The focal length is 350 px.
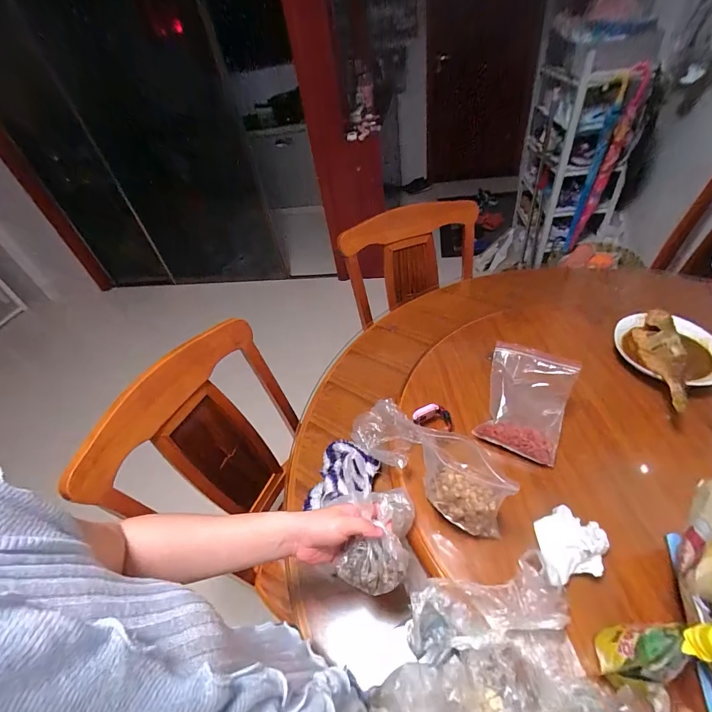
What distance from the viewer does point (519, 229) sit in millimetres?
2435

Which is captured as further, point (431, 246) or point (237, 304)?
point (237, 304)

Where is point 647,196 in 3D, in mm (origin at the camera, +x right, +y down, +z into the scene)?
(1540, -845, 1844)

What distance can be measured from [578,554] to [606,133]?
2.083 metres

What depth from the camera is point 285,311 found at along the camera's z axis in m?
1.338

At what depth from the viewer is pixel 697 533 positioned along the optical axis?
0.383 m

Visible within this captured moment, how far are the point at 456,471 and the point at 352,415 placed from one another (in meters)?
0.300

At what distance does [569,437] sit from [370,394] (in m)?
0.403

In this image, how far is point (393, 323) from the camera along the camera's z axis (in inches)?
38.50

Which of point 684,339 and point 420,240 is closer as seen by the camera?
point 684,339

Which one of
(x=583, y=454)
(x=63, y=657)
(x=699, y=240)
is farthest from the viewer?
(x=699, y=240)

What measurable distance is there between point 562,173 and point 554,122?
250 mm

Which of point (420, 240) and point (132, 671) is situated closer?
point (132, 671)

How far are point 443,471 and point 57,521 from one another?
455mm

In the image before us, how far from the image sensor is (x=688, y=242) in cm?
135.3

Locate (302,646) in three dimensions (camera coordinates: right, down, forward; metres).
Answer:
(-0.063, 0.340, 0.408)

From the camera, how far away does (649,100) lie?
5.232 feet

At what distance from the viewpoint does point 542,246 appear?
207.0cm

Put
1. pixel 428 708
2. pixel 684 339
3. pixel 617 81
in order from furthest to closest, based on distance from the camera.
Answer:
pixel 617 81, pixel 684 339, pixel 428 708

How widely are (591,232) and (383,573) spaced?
2.300m

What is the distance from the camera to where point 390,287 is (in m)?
1.429

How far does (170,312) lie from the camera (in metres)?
1.294

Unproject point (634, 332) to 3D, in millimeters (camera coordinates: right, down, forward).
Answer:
(590, -50, 740)
